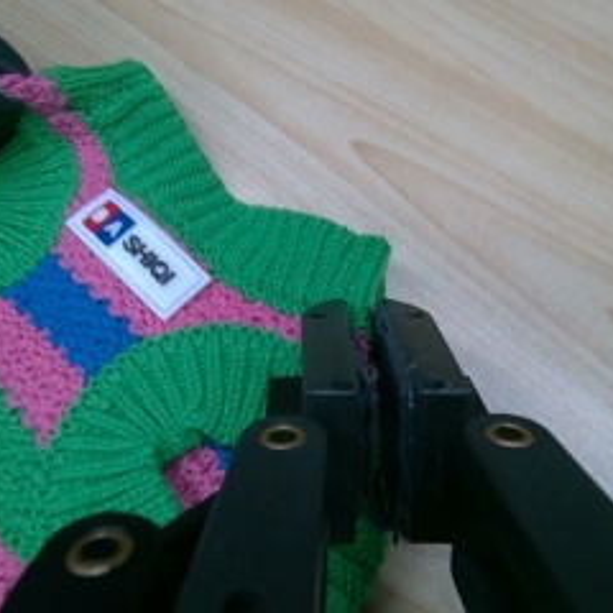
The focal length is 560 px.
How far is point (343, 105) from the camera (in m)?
0.16
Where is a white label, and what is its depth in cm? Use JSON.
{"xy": [126, 238], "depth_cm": 11.5}
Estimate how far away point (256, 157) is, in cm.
15.1
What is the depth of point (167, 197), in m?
0.12
